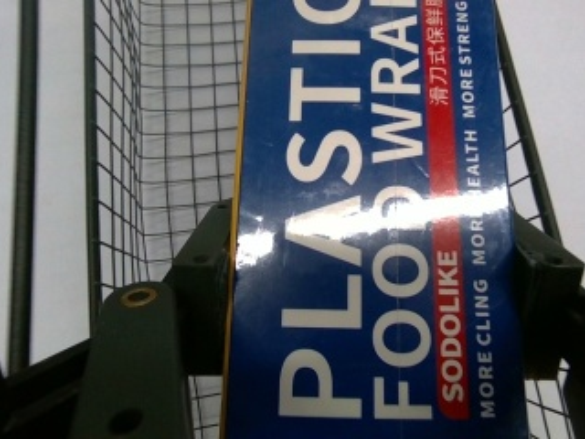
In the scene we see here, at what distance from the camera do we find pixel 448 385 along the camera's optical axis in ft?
0.228

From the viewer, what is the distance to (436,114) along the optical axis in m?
0.083

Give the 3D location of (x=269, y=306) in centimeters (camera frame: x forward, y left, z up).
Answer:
(7.6, 0.4, -1.7)

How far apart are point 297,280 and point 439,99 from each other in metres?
0.049

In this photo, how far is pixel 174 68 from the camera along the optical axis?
0.226 m

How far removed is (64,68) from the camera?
8.92 inches

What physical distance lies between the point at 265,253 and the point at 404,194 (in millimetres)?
30

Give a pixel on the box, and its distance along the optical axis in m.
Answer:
(368, 227), 0.079 m

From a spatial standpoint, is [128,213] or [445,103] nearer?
[445,103]

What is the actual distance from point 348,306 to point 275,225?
21 millimetres

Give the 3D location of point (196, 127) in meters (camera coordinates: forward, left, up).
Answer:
(0.219, 0.052, 0.050)

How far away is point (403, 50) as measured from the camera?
0.287 ft

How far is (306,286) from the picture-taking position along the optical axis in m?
0.077

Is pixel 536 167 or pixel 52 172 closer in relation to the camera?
pixel 536 167

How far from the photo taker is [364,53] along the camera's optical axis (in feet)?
0.289

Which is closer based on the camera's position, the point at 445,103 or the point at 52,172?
the point at 445,103

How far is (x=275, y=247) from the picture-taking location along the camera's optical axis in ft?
0.260

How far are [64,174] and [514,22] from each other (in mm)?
276
